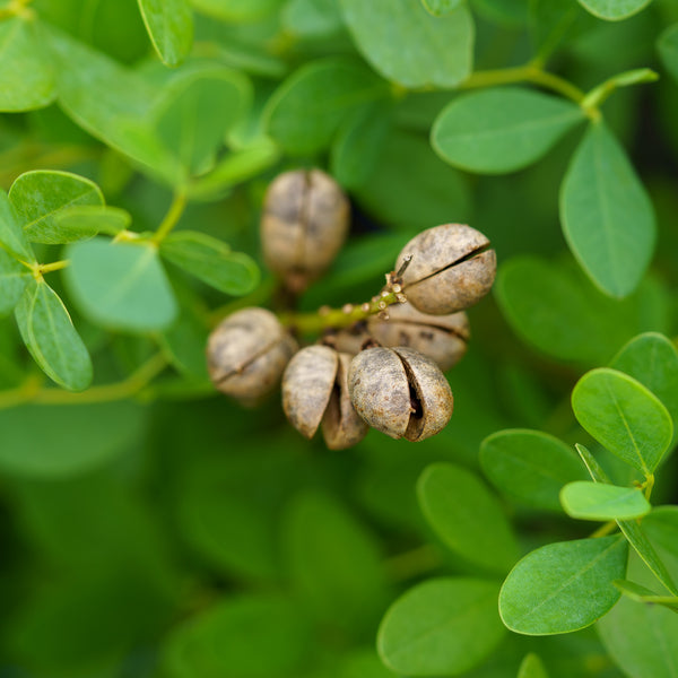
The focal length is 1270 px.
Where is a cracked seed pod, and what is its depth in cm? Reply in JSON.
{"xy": [303, 225], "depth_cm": 22.3}
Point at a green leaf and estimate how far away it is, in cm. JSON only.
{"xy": [573, 310], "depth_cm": 24.3}
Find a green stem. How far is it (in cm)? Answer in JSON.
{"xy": [340, 314], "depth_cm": 20.6}
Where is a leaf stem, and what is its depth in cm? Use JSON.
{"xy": [171, 216], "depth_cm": 19.8}
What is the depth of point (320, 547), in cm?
27.3
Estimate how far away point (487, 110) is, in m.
0.22
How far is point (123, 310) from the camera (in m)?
0.16
